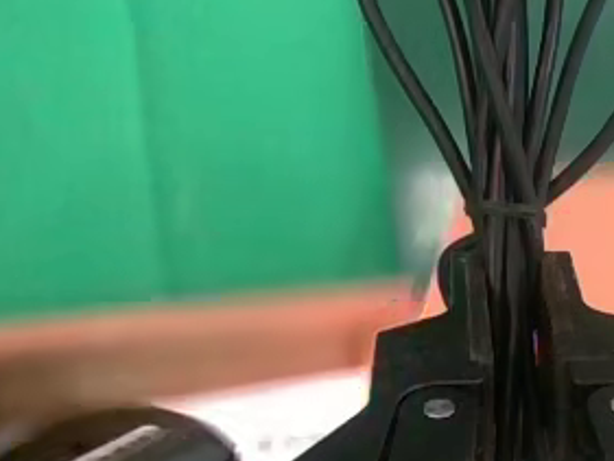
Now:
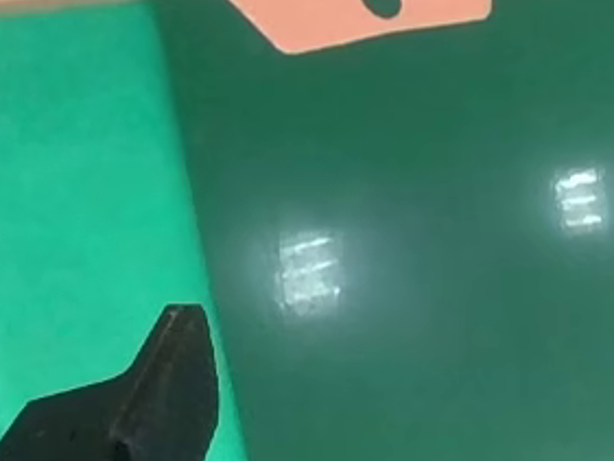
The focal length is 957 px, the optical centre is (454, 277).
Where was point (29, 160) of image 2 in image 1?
out of view
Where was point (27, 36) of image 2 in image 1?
out of view
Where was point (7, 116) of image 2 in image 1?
out of view
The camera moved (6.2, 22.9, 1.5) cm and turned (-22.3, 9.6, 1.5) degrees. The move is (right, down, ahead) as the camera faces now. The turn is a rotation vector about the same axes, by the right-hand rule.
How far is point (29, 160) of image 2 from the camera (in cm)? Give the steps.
Match in image 1: out of view, so can't triangulate
Estimated depth ≈ 39.3 cm
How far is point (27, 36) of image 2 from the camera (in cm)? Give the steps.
Match in image 1: out of view, so can't triangulate
Estimated depth ≈ 39.2 cm
